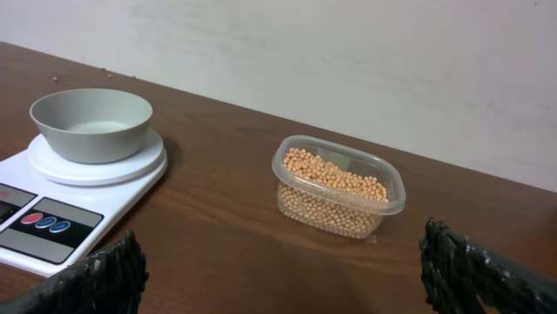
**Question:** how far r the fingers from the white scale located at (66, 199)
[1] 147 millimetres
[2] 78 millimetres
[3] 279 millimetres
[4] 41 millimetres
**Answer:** [3] 279 millimetres

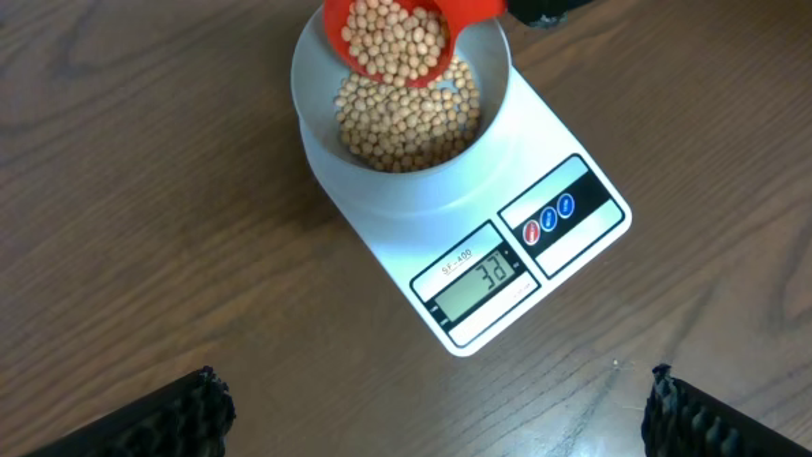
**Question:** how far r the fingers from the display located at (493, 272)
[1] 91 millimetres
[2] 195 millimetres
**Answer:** [2] 195 millimetres

